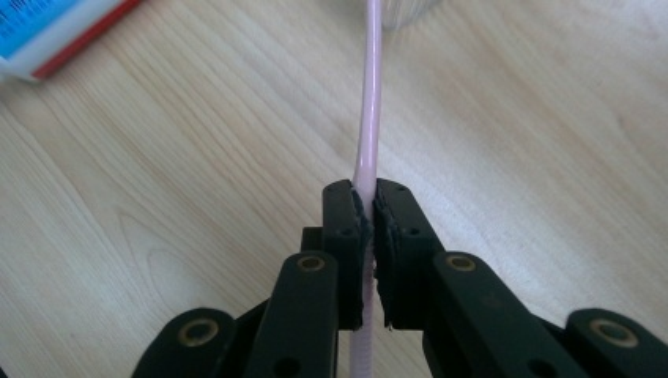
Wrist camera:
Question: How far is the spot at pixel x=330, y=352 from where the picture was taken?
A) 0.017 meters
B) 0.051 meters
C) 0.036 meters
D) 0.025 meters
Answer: B)

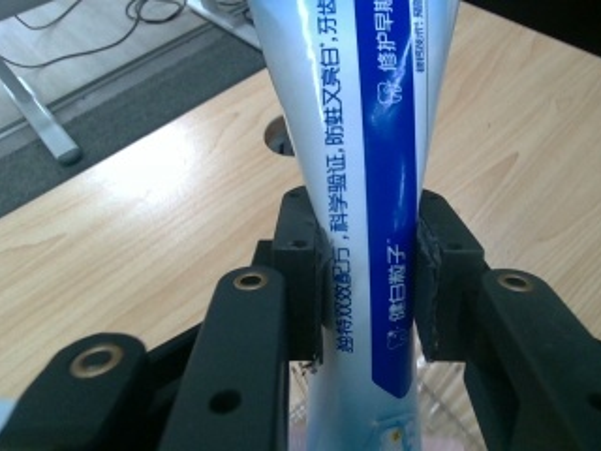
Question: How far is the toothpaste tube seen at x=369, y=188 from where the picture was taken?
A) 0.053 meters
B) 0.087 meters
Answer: B)

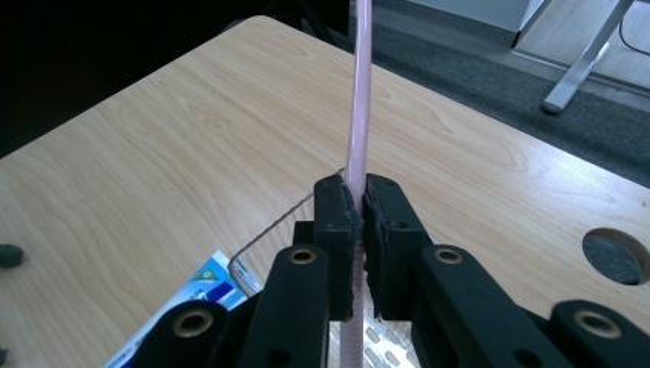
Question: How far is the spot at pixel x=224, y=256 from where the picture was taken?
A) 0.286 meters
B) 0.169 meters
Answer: A)

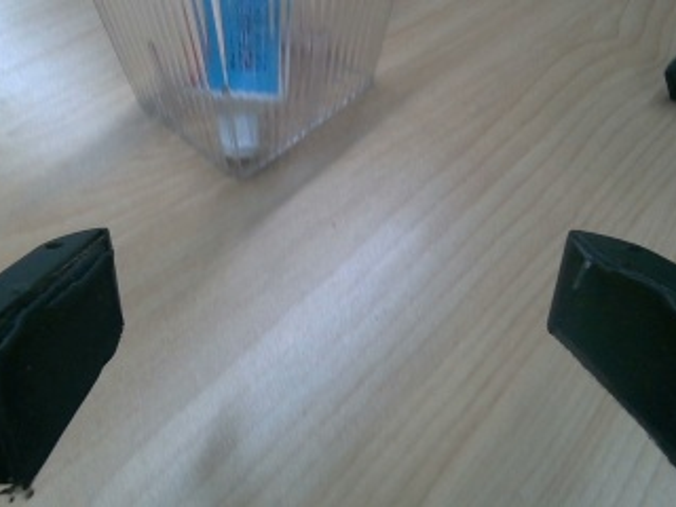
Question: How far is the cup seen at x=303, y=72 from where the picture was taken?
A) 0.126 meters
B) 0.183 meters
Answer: B)

